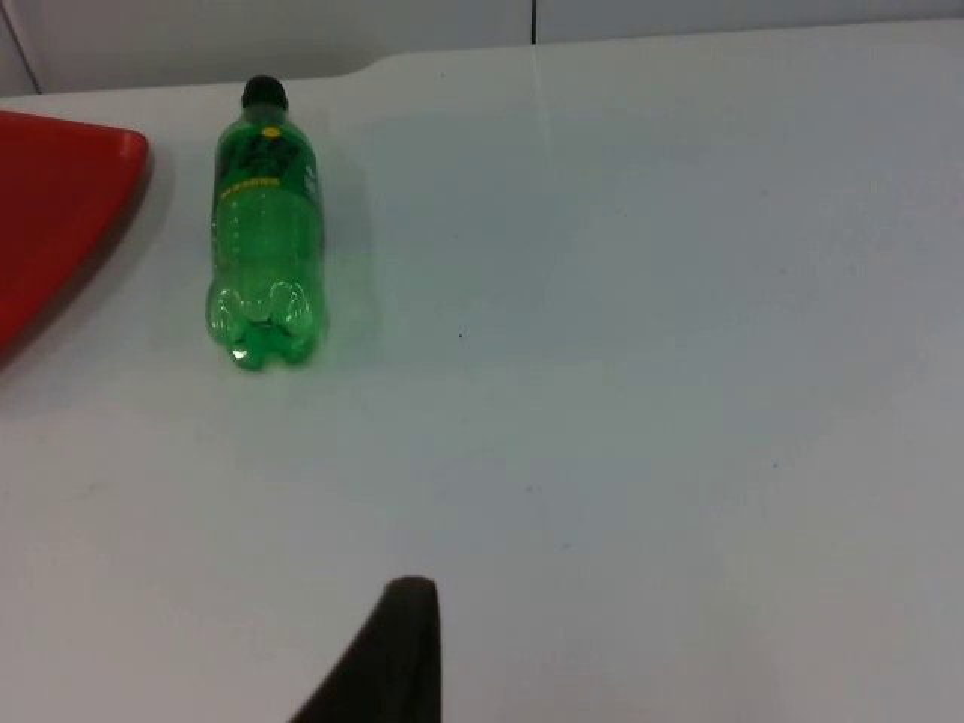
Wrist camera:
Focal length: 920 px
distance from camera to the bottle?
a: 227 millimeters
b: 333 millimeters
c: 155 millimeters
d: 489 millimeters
d
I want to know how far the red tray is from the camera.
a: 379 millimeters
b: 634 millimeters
b
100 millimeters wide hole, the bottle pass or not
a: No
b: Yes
b
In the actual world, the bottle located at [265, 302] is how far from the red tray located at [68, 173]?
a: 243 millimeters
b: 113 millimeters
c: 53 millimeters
a
